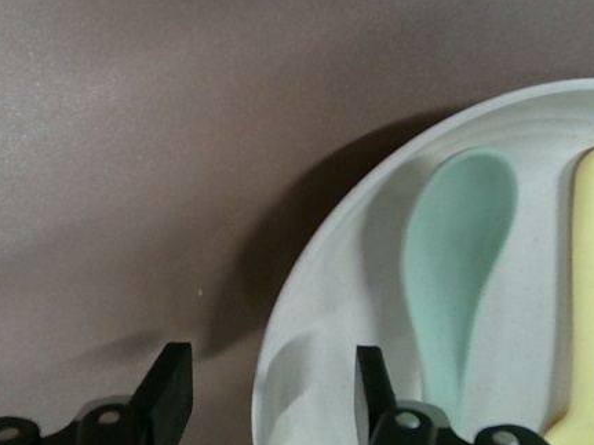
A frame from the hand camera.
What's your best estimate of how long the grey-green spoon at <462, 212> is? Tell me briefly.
The estimate for the length of the grey-green spoon at <462, 212> is 7.6cm.
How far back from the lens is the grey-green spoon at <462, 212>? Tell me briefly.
The distance from the camera to the grey-green spoon at <462, 212> is 16.3cm.
